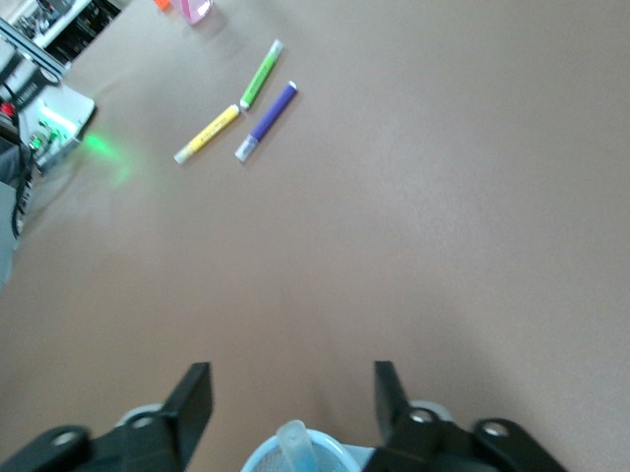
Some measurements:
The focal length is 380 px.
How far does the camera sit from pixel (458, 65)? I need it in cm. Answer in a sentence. From the viewpoint of this photo, pixel (458, 65) is 40.1 cm away.
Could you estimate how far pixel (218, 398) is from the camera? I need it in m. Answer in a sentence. Pixel (218, 398) has a depth from the camera of 0.363 m.
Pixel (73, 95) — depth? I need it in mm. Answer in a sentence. Seen from the camera, pixel (73, 95) lies at a depth of 989 mm.
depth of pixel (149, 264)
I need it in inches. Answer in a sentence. The z-distance from the camera to pixel (149, 264) is 20.9 in.
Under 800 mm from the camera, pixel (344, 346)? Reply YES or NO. YES
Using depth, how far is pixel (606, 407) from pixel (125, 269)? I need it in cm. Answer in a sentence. A straight line from pixel (606, 407) to pixel (125, 269) would be 56.4 cm long.
